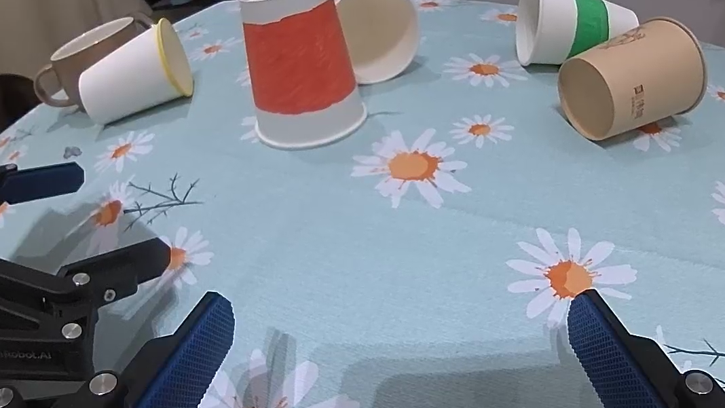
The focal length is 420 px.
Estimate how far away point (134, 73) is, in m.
0.28
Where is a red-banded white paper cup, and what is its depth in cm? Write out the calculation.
Position in the image: (303, 87)
Endpoints: (250, 70), (349, 56)
Span in pixels = sqrt((349 - 250)^2 + (70 - 56)^2) = 100 px
True span: about 5.8 cm
Distance from the camera = focal length * true span / span in pixels = 420 * 5.8 / 100 = 24.4 cm
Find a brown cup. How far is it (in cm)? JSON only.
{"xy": [647, 75], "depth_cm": 20.0}
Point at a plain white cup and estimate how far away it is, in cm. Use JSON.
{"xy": [142, 75], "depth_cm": 28.0}
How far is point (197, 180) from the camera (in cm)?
22.8
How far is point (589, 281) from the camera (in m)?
0.15
